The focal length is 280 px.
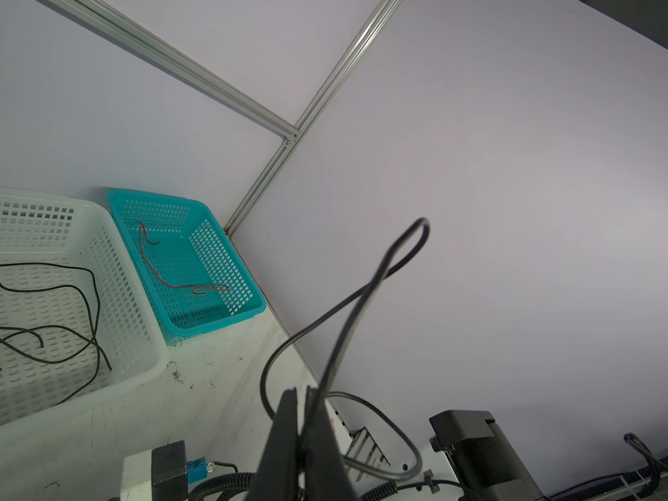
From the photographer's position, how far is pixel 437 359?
72.1cm

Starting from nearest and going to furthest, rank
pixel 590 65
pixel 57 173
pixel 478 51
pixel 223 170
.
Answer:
pixel 57 173 < pixel 590 65 < pixel 478 51 < pixel 223 170

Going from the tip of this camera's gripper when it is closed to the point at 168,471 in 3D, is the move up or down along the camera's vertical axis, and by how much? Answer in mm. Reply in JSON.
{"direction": "down", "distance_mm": 110}

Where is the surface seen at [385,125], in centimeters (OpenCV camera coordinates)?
(13.0, -30.8, 75.7)

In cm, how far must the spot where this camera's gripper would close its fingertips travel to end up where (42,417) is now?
36.9

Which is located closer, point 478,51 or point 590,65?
point 590,65

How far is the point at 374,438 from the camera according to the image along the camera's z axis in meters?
0.796

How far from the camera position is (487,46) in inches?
25.88

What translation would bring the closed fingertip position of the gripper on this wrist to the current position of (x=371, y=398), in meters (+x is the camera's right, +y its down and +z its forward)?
(0.110, 0.327, 0.700)

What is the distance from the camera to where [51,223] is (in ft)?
1.466

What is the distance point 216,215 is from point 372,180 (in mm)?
507

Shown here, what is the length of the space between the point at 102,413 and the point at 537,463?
0.833m

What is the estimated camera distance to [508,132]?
0.647m

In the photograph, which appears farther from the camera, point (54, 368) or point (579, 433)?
point (579, 433)

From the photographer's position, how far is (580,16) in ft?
1.948

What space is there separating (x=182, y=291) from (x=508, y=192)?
0.760 meters

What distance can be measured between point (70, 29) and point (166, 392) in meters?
0.558

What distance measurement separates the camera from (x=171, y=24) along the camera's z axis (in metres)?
0.448

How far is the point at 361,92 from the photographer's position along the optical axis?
2.564 ft

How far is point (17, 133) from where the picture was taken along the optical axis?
1.315 ft

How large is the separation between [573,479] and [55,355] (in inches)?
37.99

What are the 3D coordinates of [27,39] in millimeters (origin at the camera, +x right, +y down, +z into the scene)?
(-428, -276, 343)

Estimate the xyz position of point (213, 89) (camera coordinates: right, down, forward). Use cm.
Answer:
(-25.5, -31.8, 56.6)

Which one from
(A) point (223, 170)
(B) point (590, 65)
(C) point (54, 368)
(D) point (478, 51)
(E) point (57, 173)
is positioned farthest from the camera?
(A) point (223, 170)

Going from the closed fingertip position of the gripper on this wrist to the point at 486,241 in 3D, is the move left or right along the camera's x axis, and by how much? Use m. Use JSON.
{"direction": "right", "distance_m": 0.345}

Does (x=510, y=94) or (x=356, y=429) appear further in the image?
(x=356, y=429)

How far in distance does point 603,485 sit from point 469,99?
761mm
